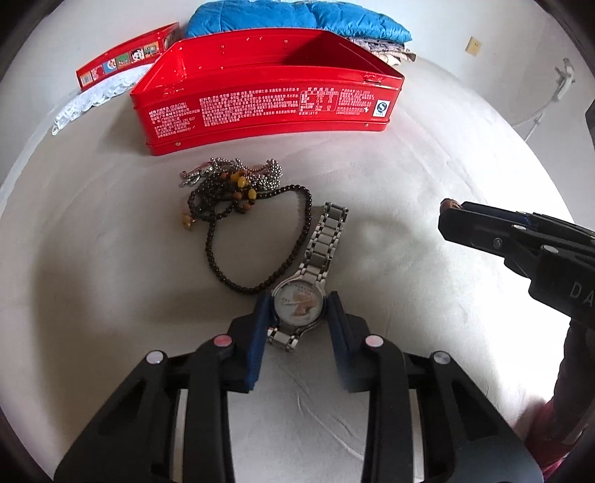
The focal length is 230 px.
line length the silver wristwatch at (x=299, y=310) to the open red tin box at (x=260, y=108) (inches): 6.2
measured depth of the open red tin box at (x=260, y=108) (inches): 6.4
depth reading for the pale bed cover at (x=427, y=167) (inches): 7.6
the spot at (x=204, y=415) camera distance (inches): 1.7
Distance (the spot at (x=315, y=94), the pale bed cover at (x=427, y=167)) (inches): 5.0
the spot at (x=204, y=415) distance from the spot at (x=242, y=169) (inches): 6.1
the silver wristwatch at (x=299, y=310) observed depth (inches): 4.5
